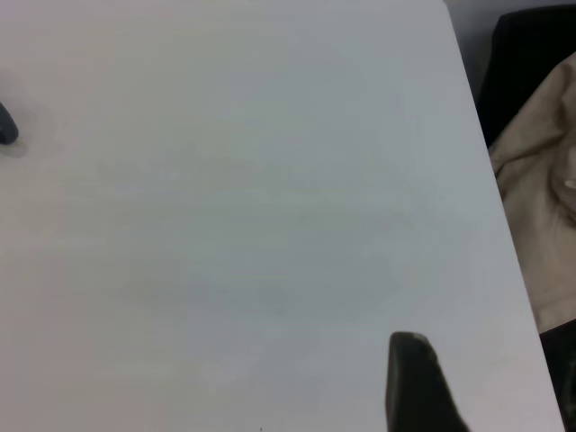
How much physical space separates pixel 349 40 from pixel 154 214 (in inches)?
13.09

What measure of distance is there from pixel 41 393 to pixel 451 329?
354 mm

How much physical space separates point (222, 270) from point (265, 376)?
10.6cm

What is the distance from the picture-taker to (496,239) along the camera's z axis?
55.2 centimetres

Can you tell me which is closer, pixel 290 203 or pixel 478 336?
pixel 478 336

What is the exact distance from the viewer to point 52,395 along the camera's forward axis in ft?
1.47

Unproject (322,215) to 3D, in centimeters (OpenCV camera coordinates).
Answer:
(4.0, -0.5, 55.1)

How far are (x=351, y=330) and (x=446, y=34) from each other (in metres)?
0.42

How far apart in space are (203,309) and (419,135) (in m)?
0.31

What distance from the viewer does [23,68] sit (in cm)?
61.6

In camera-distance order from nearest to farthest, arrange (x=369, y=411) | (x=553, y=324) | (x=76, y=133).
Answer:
(x=369, y=411) → (x=76, y=133) → (x=553, y=324)

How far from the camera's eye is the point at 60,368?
459 mm

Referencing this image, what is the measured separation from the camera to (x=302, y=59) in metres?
0.66

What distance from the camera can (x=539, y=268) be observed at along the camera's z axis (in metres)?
0.67

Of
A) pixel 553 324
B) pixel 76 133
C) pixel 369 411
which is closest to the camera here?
pixel 369 411

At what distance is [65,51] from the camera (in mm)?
634

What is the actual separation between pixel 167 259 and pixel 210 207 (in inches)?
2.71

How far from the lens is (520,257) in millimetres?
690

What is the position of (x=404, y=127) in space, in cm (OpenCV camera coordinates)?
(13.7, -10.5, 61.7)

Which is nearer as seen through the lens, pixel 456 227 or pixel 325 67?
pixel 456 227

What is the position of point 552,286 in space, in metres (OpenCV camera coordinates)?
(0.321, 0.079, 0.659)

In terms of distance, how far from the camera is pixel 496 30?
755 mm
